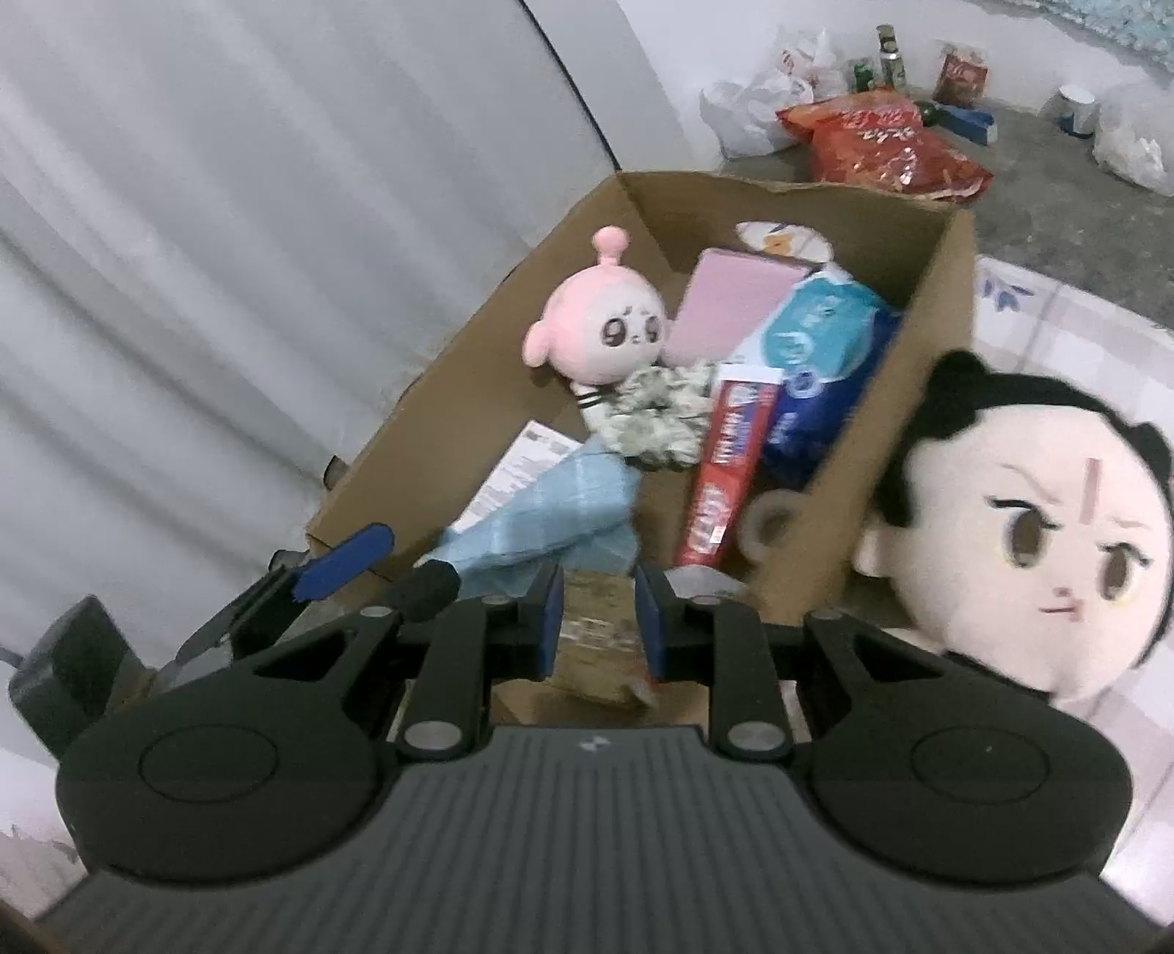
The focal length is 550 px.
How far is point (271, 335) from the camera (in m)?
0.984
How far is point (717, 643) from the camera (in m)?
0.080
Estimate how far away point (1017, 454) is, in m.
0.168
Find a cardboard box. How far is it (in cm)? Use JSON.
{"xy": [412, 441], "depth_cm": 39.0}
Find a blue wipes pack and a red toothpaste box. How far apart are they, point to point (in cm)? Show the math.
Blue wipes pack: at (822, 353), depth ~ 30.5 cm
Red toothpaste box: at (731, 478), depth ~ 31.1 cm
Difference across the image ~ 9.4 cm
Depth difference = 31.1 - 30.5 = 0.6 cm
Distance = sqrt(difference across the image**2 + depth difference**2) = sqrt(9.4**2 + 0.6**2) = 9.4 cm
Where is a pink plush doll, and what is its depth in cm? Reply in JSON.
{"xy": [606, 323], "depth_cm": 37.6}
